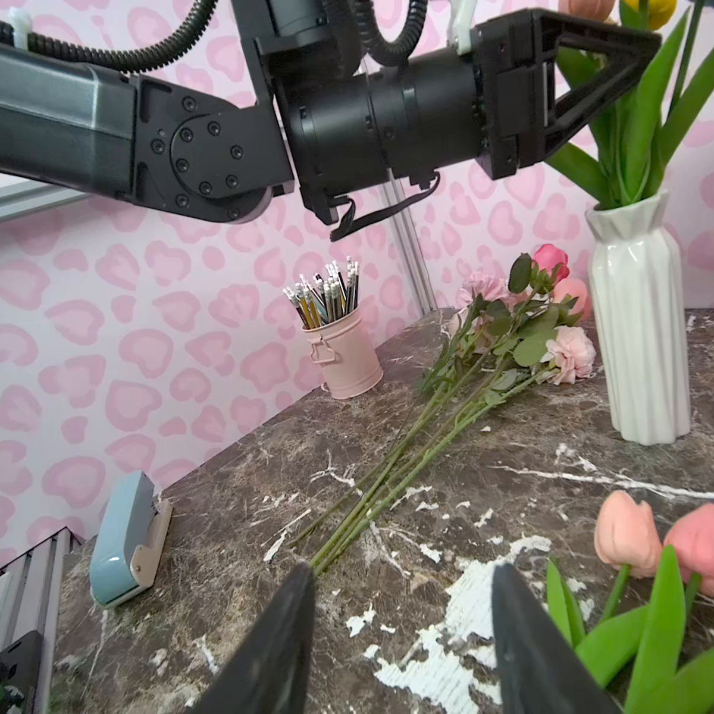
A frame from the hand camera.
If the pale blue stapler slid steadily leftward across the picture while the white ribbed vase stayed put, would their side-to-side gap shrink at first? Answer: no
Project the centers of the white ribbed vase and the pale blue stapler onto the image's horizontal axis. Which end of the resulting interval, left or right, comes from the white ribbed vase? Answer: right
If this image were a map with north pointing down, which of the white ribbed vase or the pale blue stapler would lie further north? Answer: the pale blue stapler
